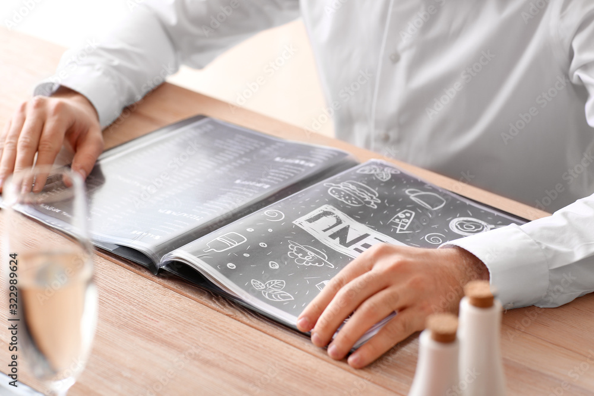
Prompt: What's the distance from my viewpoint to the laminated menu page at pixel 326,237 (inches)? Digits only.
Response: 31.2

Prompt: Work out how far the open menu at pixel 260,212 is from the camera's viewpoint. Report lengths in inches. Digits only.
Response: 32.2

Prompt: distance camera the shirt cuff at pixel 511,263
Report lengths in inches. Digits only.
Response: 29.3

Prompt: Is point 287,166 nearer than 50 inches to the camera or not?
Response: Yep.

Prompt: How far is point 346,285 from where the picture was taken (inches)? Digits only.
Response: 27.9

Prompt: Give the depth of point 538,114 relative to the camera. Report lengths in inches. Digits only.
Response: 41.1

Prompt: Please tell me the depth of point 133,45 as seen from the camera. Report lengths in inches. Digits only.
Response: 44.1

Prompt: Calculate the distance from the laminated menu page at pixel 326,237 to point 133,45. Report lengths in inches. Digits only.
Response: 18.3

